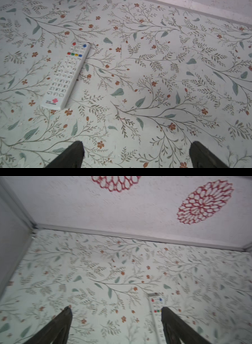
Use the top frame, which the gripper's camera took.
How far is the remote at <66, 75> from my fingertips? That's about 10.5 inches.
